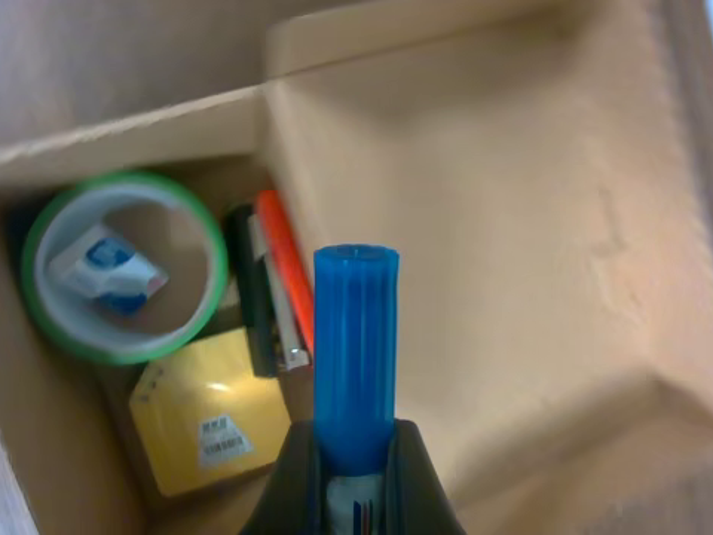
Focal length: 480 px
Edge to edge, the tape roll spans 9.1 centimetres.
